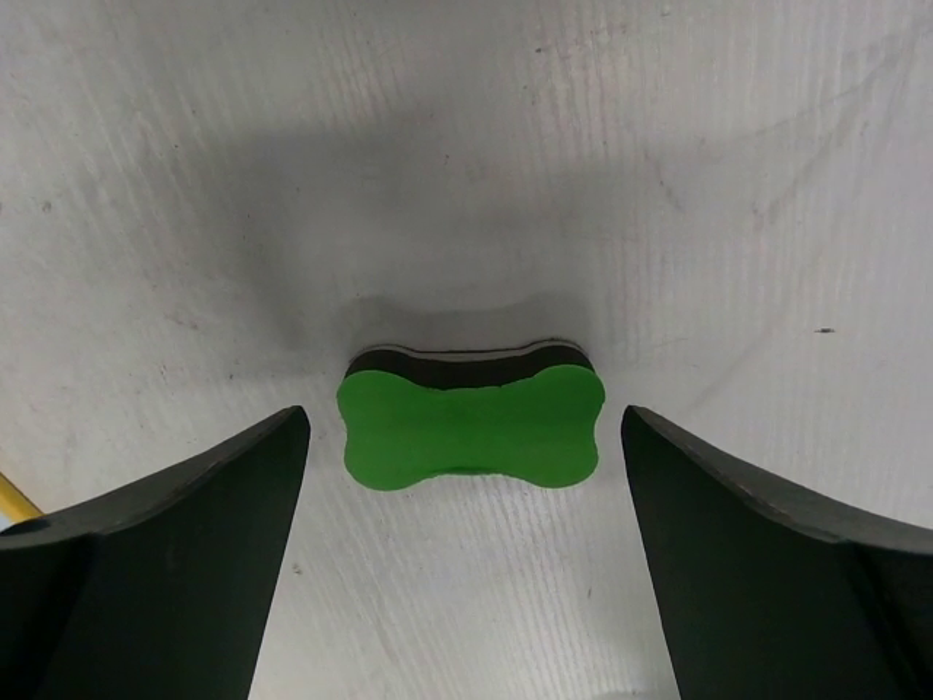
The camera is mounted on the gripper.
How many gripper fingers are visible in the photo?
Two gripper fingers are visible.
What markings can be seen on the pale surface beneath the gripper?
Faint streaks and small dark specks
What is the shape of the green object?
Bone-shaped, with rounded corners
